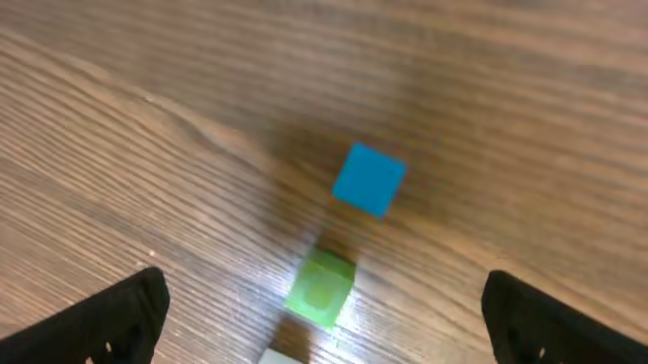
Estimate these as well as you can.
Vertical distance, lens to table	17.9 centimeters
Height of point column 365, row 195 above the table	2.9 centimeters
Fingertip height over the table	8.0 centimeters
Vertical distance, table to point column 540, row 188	0.0 centimeters
